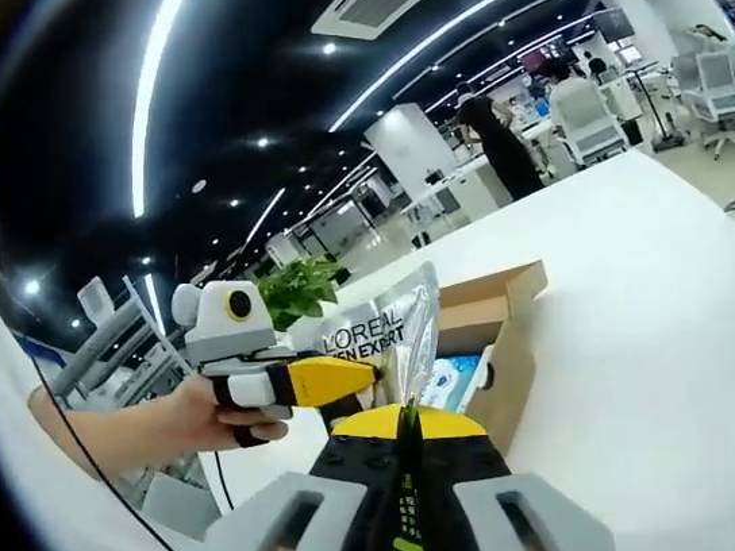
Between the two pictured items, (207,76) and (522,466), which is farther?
(207,76)

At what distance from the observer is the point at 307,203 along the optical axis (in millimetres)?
5469

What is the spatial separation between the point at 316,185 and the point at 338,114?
1.709m

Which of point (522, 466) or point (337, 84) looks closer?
point (522, 466)

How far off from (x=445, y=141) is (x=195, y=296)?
19.395 feet

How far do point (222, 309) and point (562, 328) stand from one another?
0.390 meters

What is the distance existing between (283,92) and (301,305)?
3.029 metres

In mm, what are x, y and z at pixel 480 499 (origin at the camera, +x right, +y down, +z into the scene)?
(23, 50, 45)

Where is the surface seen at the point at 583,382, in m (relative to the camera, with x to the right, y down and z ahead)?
(0.224, 0.115, 0.221)

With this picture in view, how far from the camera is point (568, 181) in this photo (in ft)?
2.273

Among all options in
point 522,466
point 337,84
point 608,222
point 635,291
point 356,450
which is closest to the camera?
point 356,450

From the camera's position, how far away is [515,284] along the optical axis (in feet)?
0.944

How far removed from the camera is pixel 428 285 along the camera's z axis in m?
0.140

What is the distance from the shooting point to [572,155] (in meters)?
1.706

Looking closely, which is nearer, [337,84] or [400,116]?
[337,84]

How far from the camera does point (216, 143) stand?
2.818 meters

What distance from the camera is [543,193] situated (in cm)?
76.1

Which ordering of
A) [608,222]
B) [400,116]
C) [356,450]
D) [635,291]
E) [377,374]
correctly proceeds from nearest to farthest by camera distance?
1. [356,450]
2. [377,374]
3. [635,291]
4. [608,222]
5. [400,116]

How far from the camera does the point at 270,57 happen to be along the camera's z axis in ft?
6.810

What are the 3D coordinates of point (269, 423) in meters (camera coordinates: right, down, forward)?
(-0.084, 0.120, 0.201)

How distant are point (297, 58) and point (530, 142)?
2.605 m

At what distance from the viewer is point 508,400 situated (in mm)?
243
